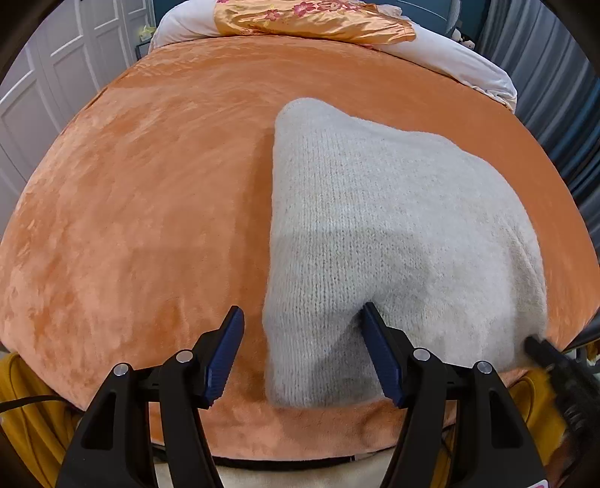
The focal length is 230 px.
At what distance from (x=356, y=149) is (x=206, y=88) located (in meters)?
0.36

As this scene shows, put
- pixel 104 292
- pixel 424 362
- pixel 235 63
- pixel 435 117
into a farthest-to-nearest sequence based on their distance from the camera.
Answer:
1. pixel 235 63
2. pixel 435 117
3. pixel 104 292
4. pixel 424 362

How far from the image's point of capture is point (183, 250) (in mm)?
179

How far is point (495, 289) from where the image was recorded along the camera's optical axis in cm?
12.2

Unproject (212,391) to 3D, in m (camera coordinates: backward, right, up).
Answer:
(-0.064, -0.030, -0.047)

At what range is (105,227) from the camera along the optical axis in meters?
0.18

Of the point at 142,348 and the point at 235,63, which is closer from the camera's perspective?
the point at 142,348

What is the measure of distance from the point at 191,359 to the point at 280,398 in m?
0.06

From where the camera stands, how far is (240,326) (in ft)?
0.36

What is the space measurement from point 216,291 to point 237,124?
222 mm

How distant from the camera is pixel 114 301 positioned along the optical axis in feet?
0.50

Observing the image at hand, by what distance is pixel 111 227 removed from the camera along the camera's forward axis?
184mm

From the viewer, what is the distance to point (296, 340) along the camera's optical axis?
106mm

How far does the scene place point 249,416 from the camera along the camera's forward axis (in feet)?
0.43

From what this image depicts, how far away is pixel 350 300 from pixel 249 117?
0.28 m

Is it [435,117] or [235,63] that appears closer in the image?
[435,117]

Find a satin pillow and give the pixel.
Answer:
(311, 18)

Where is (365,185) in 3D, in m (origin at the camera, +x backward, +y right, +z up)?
(-0.134, 0.039, 0.041)
